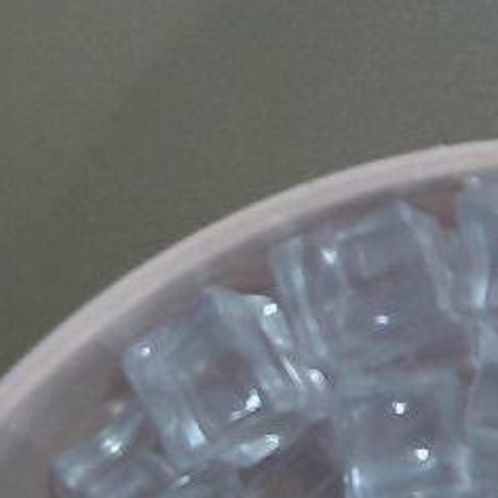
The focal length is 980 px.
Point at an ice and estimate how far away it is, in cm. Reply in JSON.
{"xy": [220, 385], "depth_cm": 15.8}
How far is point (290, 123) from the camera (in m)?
0.223
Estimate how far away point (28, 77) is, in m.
0.218
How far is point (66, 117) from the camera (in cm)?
21.9
